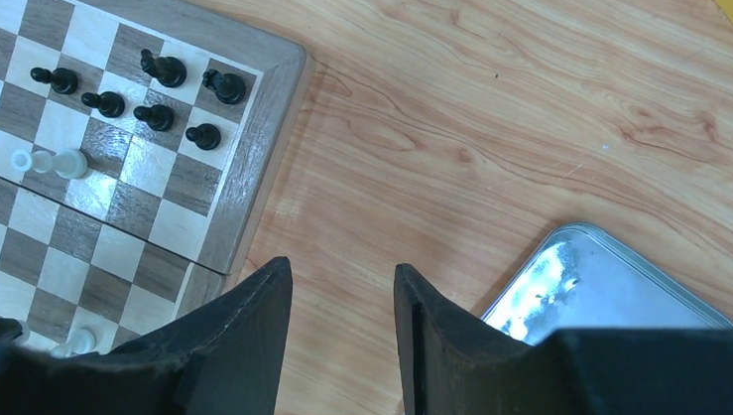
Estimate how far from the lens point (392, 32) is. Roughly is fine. 0.26 m or so.
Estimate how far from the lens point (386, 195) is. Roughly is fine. 0.27 m or so.
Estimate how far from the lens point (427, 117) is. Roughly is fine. 0.27 m or so.
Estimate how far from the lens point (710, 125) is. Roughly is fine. 0.25 m or so.
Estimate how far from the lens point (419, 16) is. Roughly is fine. 0.26 m or so.
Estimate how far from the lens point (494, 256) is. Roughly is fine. 0.27 m or so.
